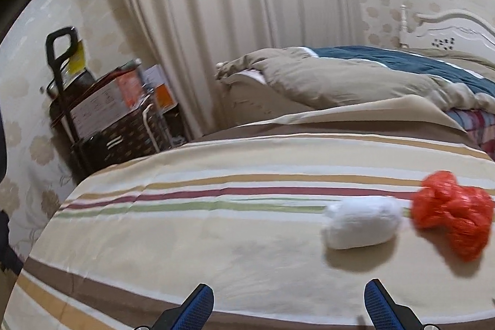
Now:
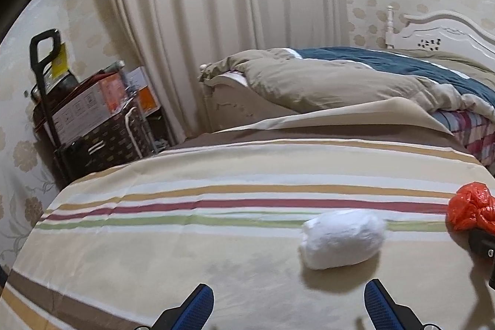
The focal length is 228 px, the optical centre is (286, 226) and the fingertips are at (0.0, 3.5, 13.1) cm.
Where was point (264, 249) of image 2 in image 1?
[288, 232]
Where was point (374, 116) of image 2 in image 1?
[390, 113]
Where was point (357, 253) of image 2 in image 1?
[378, 233]
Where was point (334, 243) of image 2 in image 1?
[357, 222]
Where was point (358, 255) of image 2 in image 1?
[379, 235]
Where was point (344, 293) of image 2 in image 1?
[365, 272]
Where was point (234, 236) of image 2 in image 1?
[259, 220]
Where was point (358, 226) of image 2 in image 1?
[379, 207]
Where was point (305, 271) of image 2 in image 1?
[328, 251]
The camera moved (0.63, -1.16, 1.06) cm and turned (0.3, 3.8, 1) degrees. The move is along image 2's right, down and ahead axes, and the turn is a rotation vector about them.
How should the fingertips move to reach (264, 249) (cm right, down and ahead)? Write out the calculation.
Match in image 1: (288, 232)
Lens distortion: small
Without the rotation = (288, 232) rotated by (-0.3, -3.8, -1) degrees = (273, 233)
Shift in y = 233 - 249 = -16 px
Pixels from centre = 233 - 226 = 7 px
Depth = (focal length * move down - pixels from centre * move ahead) / shift = (228 * (-1.16) - 7 * 1.06) / (-16) = (-264.48 - 7.42) / (-16) = -271.9 / (-16) = 17.0 cm
Right of the camera = (x - centre x) * depth / focal length = (264 - 286) * 17.0 / 228 = -1.6 cm
Down from the camera = (y - centre y) * depth / focal length = (249 - 226) * 17.0 / 228 = 1.7 cm
Offset = (right, down, depth) - fingertips = (-1.6, 1.7, 17.0) - (0.0, 3.5, 13.1) = (-1.6, -1.8, 3.9) cm
Between the fingers? no
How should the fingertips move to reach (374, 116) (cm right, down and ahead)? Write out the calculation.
Match in image 1: (390, 113)
Lens distortion: too large to triangulate
Depth: about 26.1 cm
Right of the camera: about 11.7 cm
Down from the camera: about -14.6 cm
Offset = (right, down, depth) - fingertips = (11.7, -14.6, 26.1) - (0.0, 3.5, 13.1) = (11.7, -18.1, 13.0) cm
Between the fingers? no
